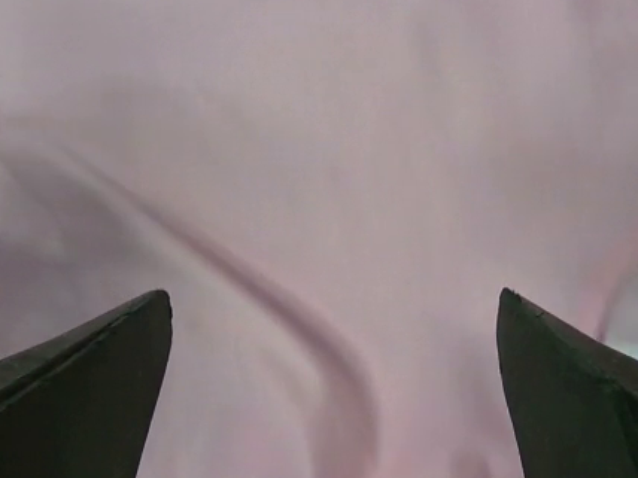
Measured in 3D, the distance from the point at (616, 389) to the point at (285, 125) is 0.271 meters.
The depth at the point at (45, 225) is 0.390 meters.
The Euclidean distance from the point at (401, 374) to the point at (266, 377) measures 0.078 meters.
Measured from the camera, the closer of the point at (616, 389) and the point at (285, 125) is the point at (616, 389).
Comparing the point at (634, 413) with the point at (401, 374), the nearer to the camera is the point at (634, 413).
Relative to the camera, the point at (266, 377) sits at a depth of 0.332 meters.
Relative to the camera, the point at (464, 128) sits at a depth of 0.296 meters.
